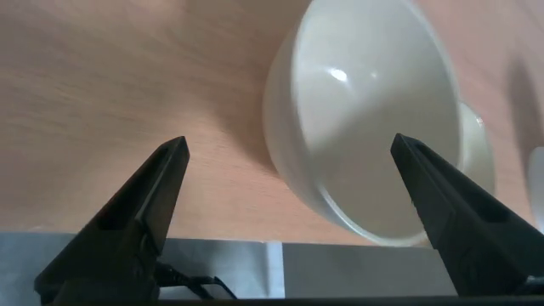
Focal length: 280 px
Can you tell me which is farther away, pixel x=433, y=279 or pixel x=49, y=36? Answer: Pixel x=433, y=279.
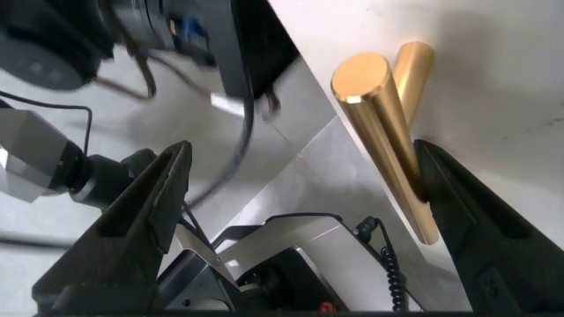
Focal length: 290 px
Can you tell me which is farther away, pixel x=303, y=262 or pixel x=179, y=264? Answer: Pixel x=303, y=262.
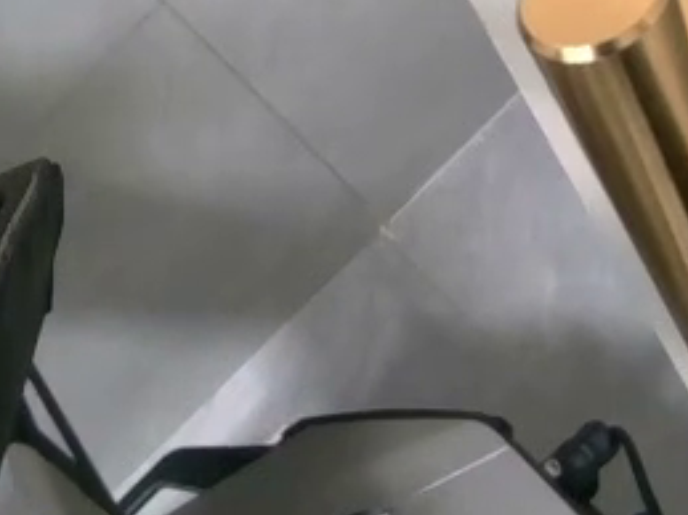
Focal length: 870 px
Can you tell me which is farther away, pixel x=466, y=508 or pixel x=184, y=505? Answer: Pixel x=184, y=505.
